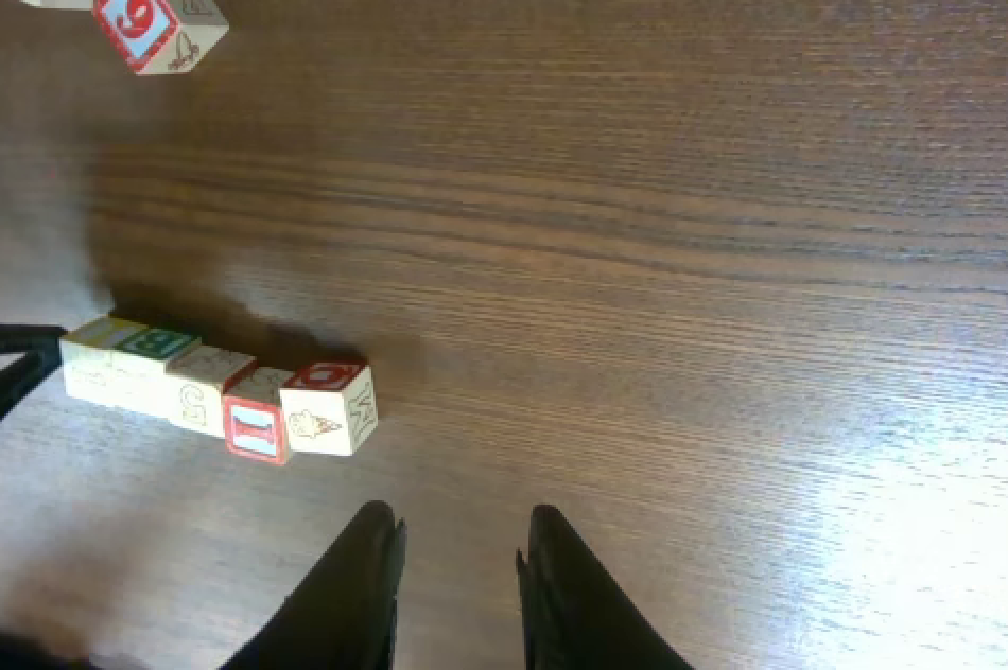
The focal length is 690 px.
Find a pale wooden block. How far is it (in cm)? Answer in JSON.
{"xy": [327, 397], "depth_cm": 28.3}
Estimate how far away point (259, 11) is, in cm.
26.8
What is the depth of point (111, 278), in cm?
33.8
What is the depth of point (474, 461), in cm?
30.6
